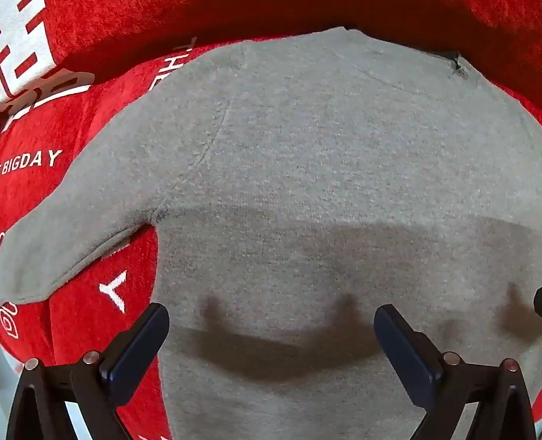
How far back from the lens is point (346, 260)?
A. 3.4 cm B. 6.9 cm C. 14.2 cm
C.
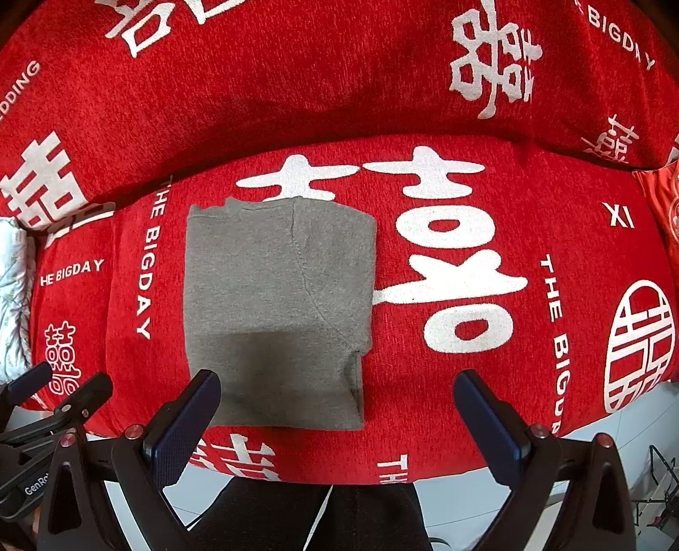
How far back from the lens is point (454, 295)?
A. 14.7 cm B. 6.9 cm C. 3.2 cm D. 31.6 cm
D.
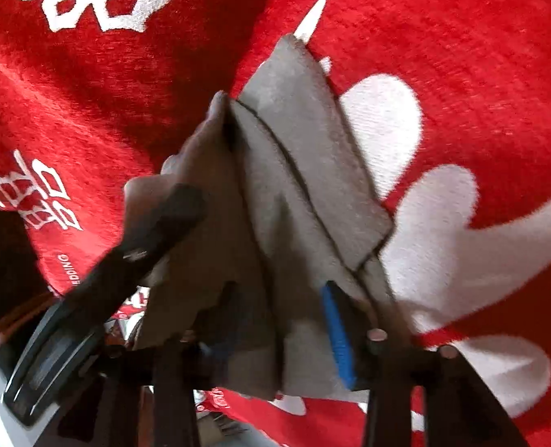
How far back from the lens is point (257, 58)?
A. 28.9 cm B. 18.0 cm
B.
